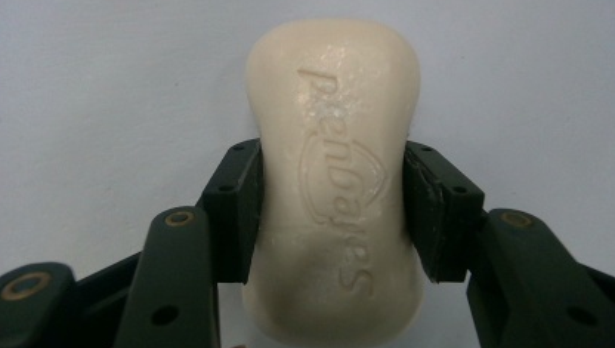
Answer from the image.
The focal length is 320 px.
**Question:** If I'm looking through this camera, how far away is the spot at pixel (309, 265)? Report lengths in cm.
**Answer:** 7.9 centimetres

**Question:** Any idea how far the soap near (339, 179) is from the spot at pixel (287, 113)? Report lengths in cm.
**Answer:** 2.1 centimetres

**Question:** What's the distance to the spot at pixel (287, 113) from the camera position? Report lengths in cm.
**Answer:** 8.1 centimetres

**Question:** Quick one: depth of the spot at pixel (527, 25)? Report lengths in cm.
**Answer:** 11.9 centimetres

**Question:** depth of the soap near (339, 179)
Report lengths in cm.
**Answer:** 8.0 centimetres

